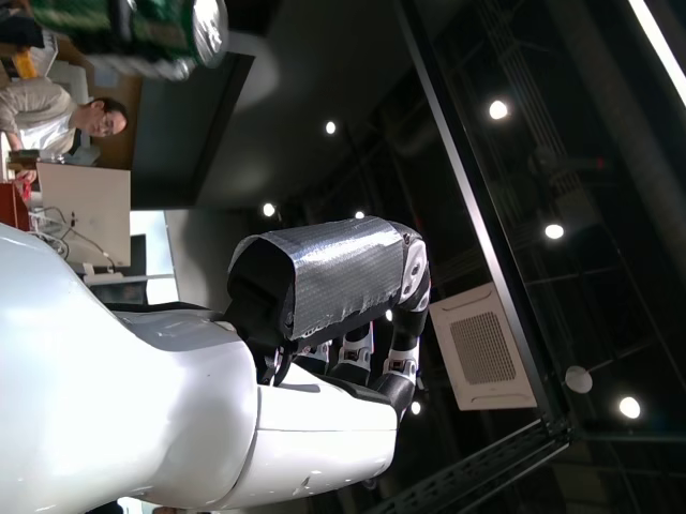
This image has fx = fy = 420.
### depth of the point at column 643, row 388
Use m. Leave out the unit.
2.70

### What's the front-to-back distance from the point at column 19, row 21 to the point at column 347, row 180, relative to the camera, in m? Leave out the unit.
2.05

### depth of the point at column 95, row 225
Use m. Leave out the unit.
1.72

### What's the depth to the point at column 135, row 104, in m? Leave out the unit.
3.79

### Answer this for the image: the point at column 671, row 202 closer to the camera than the point at column 587, row 462?
Yes

